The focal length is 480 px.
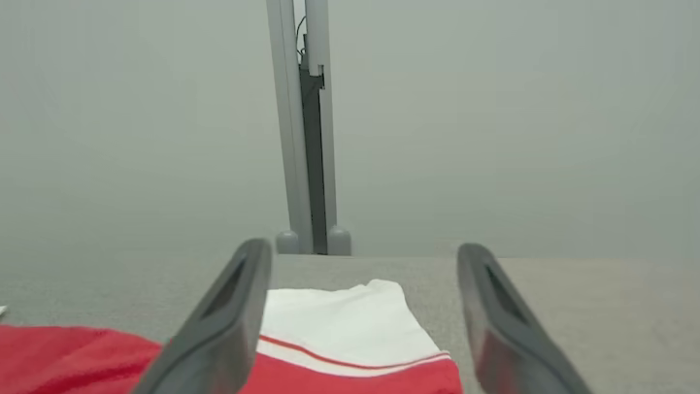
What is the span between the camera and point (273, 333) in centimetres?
31.5

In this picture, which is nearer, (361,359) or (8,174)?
(361,359)

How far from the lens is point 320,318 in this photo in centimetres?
33.2

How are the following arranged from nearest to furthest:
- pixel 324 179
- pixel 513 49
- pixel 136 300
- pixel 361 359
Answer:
1. pixel 361 359
2. pixel 136 300
3. pixel 513 49
4. pixel 324 179

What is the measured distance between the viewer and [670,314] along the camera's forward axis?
0.34m

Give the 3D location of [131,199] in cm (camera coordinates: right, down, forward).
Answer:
(-35.5, 0.5, 79.6)

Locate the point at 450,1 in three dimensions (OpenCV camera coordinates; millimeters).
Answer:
(135, -256, 665)

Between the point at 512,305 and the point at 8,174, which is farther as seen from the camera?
the point at 8,174

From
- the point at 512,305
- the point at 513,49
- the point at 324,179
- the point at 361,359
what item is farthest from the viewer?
the point at 324,179

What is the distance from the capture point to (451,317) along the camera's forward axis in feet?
1.12

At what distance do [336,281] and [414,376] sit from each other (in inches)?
6.01

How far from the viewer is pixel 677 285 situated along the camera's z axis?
0.38 metres

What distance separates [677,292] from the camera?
37.3 centimetres

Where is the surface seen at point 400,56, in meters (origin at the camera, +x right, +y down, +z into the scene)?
(0.071, -0.194, 0.694)

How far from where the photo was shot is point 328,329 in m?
0.32

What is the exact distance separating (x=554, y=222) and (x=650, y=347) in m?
0.46

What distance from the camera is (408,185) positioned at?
75.1cm

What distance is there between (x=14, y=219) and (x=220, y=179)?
0.38 metres

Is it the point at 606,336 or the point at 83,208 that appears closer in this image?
the point at 606,336

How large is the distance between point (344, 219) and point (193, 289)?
0.40m

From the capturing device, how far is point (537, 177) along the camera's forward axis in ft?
2.36

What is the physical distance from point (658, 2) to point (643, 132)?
168mm

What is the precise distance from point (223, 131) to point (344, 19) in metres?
0.24
